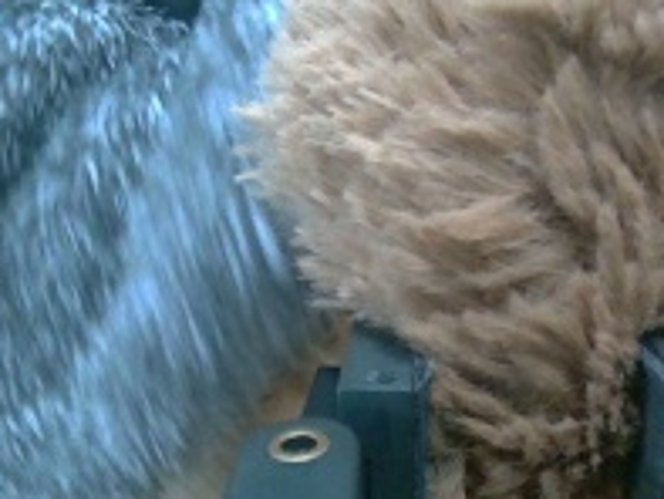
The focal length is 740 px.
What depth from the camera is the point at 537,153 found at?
0.08m

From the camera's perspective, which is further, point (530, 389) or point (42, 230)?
point (42, 230)

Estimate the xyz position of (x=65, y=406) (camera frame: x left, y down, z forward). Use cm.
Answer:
(5.0, 3.1, 15.0)

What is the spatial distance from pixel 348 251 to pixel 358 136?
1.4cm

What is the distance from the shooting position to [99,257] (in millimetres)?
148

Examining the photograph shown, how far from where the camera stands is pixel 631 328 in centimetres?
8.1

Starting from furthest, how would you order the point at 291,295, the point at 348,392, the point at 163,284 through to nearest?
1. the point at 163,284
2. the point at 291,295
3. the point at 348,392

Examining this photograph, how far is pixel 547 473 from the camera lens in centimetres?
8.3

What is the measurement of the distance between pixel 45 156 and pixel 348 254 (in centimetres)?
8.7

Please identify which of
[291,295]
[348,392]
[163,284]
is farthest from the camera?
[163,284]

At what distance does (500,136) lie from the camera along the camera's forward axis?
0.08 meters

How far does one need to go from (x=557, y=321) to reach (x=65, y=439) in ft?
0.35

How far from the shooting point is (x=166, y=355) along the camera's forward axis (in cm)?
14.0

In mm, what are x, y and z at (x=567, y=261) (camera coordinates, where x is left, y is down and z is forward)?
(-27, 1, 82)

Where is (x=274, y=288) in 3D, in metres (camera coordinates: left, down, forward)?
(0.008, 0.006, 0.111)

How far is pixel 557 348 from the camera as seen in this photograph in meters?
0.08

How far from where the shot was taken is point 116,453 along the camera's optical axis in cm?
14.4

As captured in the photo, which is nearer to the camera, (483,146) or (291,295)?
(483,146)

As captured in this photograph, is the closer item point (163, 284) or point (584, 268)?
point (584, 268)

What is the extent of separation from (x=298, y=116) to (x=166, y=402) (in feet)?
0.21

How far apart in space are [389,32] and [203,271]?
60 millimetres

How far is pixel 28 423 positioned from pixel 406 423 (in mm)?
101

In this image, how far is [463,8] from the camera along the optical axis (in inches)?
3.42
